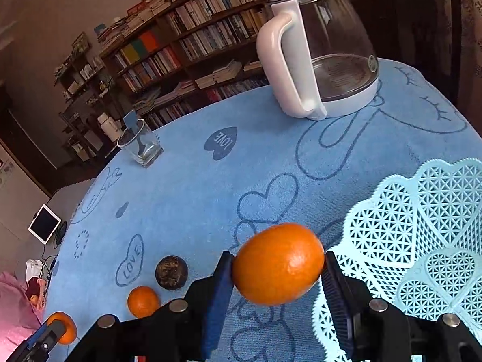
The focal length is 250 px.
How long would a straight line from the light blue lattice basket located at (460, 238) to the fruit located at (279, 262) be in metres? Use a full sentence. Taking depth into account, the light blue lattice basket located at (460, 238) and the fruit located at (279, 262) are 0.179 metres apart.
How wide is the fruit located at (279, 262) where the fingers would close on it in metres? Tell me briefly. The fruit located at (279, 262) is approximately 0.043 metres in width.
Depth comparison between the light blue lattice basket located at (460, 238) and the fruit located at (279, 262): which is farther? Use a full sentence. Of the light blue lattice basket located at (460, 238) and the fruit located at (279, 262), the one farther from the camera is the light blue lattice basket.
